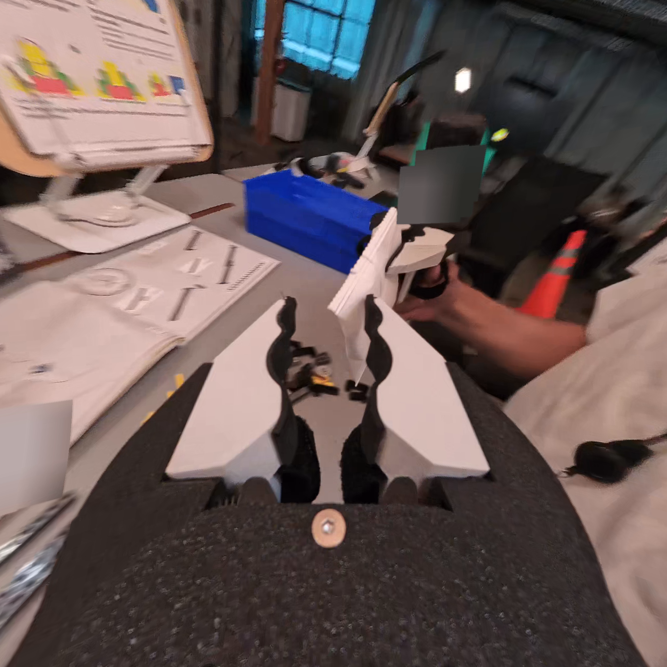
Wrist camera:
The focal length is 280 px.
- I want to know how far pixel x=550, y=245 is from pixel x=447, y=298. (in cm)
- approximately 437.3cm
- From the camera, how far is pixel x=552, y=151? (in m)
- approximately 4.724m
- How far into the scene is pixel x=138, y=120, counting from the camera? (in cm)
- approximately 40.8cm
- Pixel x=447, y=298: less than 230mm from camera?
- no
